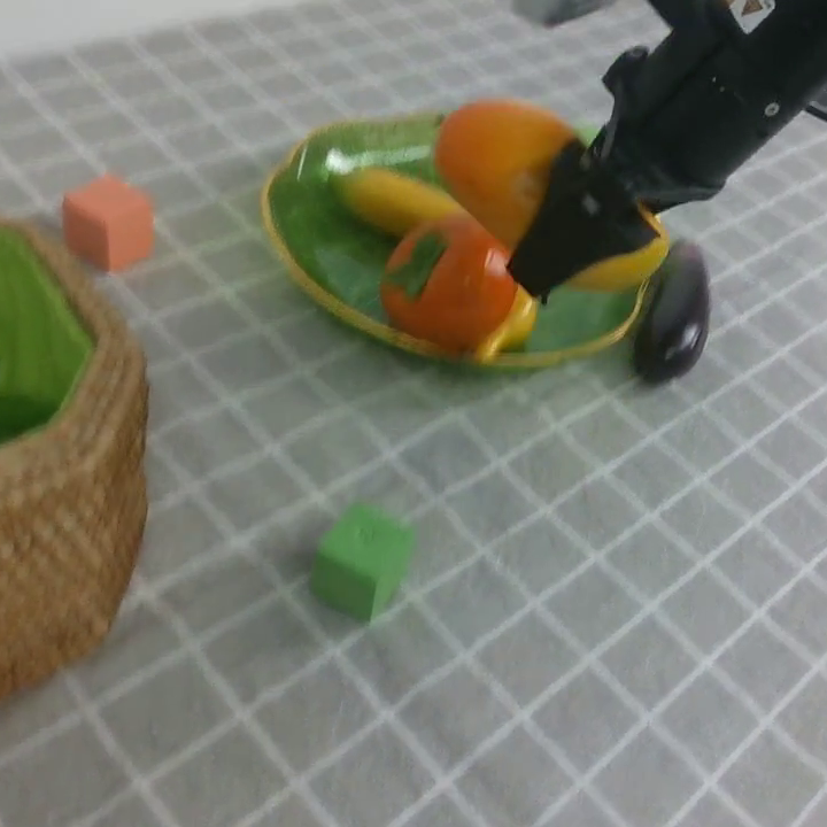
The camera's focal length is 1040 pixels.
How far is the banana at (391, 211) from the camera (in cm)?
72.1
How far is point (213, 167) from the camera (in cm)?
75.9
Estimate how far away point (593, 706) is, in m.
0.512
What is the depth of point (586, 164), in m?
0.464
